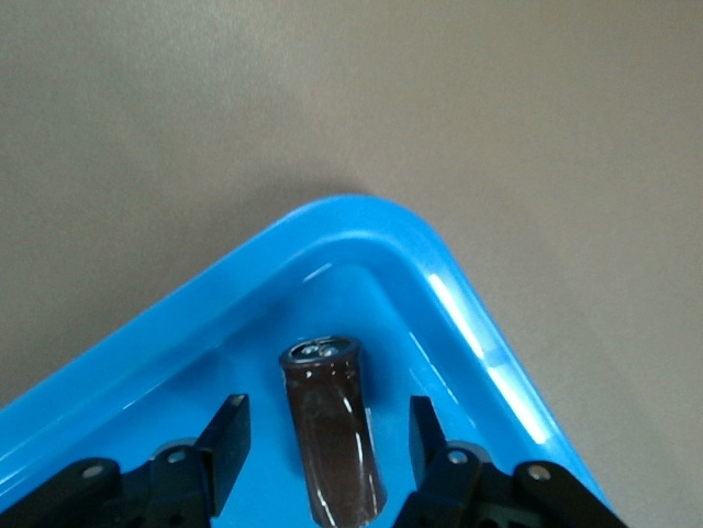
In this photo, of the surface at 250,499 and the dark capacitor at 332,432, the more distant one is the surface at 250,499.
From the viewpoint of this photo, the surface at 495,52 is 164mm away.
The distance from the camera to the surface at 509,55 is 164mm.
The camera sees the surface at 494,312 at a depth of 175mm.
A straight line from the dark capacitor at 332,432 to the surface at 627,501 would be 149mm long.
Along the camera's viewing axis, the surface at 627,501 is 190mm out.
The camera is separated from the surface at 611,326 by 181mm.
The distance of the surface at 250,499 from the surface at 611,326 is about 166mm.
